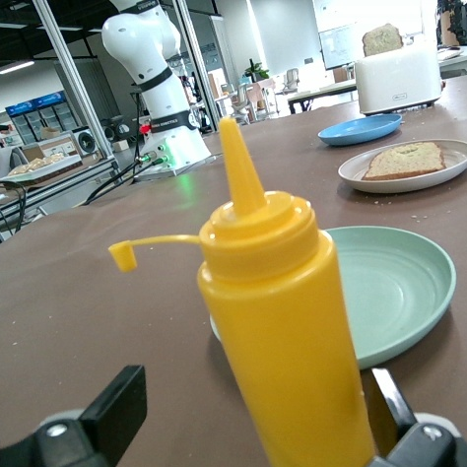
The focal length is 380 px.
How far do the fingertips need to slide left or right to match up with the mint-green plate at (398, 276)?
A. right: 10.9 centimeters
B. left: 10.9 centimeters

A

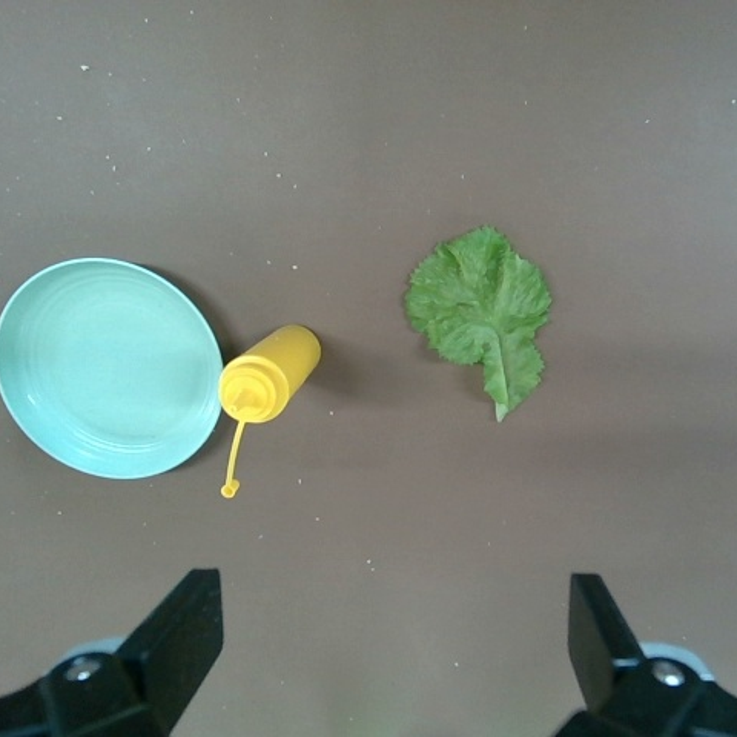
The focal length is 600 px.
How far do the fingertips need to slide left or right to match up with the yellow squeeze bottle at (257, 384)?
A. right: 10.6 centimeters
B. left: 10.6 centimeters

B

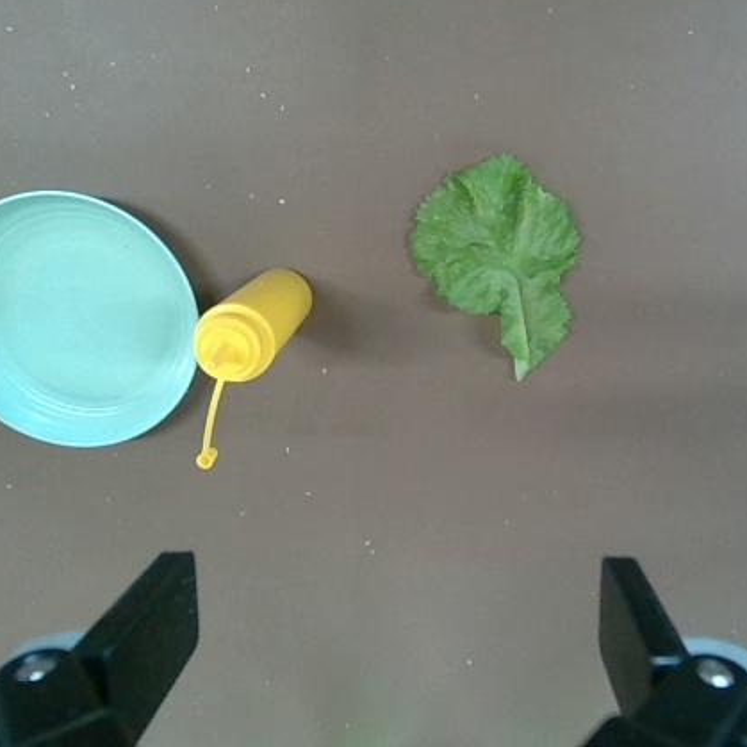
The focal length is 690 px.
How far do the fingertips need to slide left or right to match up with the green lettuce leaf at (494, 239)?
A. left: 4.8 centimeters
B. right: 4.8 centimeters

B

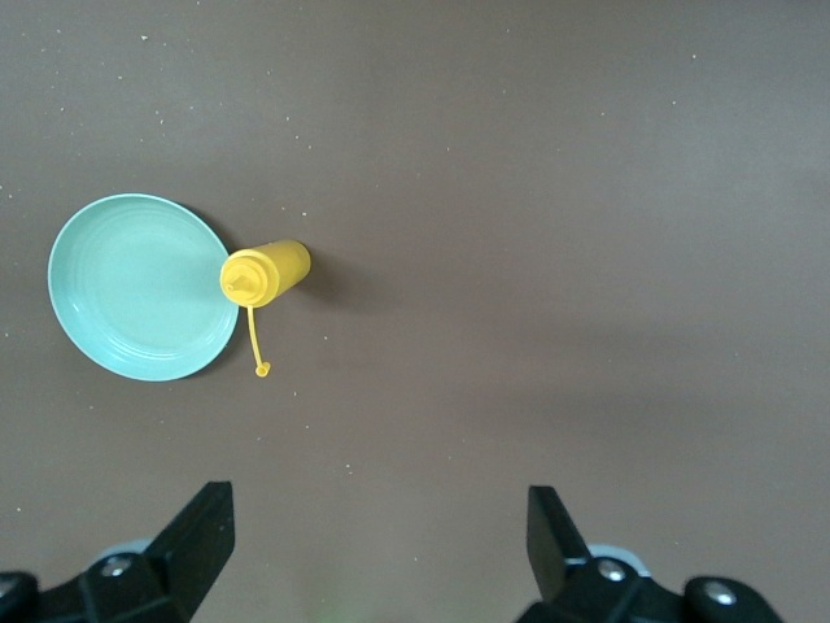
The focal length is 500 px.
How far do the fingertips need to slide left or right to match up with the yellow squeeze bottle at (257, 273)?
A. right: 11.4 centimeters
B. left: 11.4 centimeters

B

